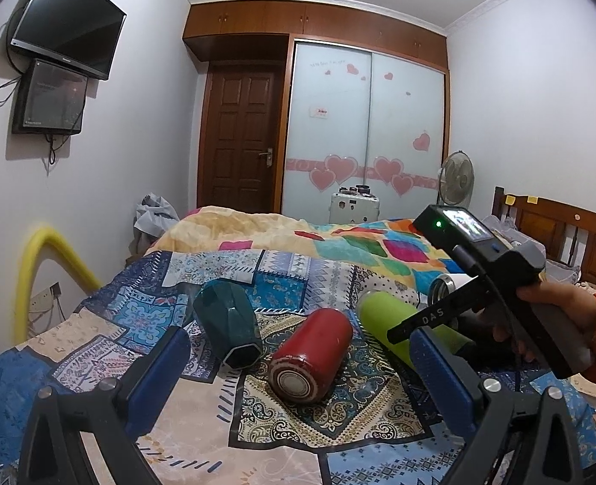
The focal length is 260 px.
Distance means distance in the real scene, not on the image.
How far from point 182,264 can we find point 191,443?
1.824 ft

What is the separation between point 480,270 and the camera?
168mm

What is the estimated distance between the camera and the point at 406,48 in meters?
1.828

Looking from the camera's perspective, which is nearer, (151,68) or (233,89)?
(151,68)

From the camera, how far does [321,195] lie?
2228mm

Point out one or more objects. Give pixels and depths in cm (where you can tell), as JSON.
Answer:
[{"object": "wooden headboard", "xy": [578, 242]}, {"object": "colourful blanket", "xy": [359, 246], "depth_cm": 79.0}, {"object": "patterned bedspread", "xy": [223, 444], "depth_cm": 15.9}, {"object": "fan", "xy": [455, 183], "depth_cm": 167.9}, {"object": "red cup", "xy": [312, 363], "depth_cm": 20.8}, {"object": "dark teal faceted cup", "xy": [227, 323], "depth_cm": 26.1}]

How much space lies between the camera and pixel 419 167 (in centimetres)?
216.1

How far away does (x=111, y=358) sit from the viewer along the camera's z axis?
330mm

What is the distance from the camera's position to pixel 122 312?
477mm

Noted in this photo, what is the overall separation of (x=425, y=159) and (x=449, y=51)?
1.253 metres

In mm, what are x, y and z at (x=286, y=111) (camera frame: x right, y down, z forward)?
(-94, -1089, 2001)

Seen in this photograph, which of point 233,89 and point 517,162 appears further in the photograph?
point 233,89

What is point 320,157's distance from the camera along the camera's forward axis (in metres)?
2.147

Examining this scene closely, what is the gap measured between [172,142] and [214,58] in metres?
1.134

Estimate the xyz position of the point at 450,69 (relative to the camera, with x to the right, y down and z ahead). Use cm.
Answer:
(148.1, -171.6, 184.3)

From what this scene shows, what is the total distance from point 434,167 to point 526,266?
242.1cm

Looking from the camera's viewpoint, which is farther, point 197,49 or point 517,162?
point 197,49

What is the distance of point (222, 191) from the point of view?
2778mm
